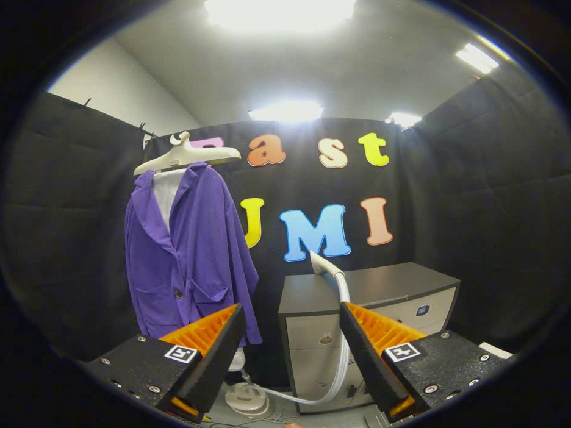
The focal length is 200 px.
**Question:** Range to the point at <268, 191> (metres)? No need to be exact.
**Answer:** 1.07 metres.

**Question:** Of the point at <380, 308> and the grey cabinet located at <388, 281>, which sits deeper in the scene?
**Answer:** The grey cabinet located at <388, 281>.

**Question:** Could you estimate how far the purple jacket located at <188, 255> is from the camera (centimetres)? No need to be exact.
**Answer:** 43 centimetres.

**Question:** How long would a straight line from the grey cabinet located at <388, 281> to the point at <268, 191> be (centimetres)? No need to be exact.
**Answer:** 78 centimetres.

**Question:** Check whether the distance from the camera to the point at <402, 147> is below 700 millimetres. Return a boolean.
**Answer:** False

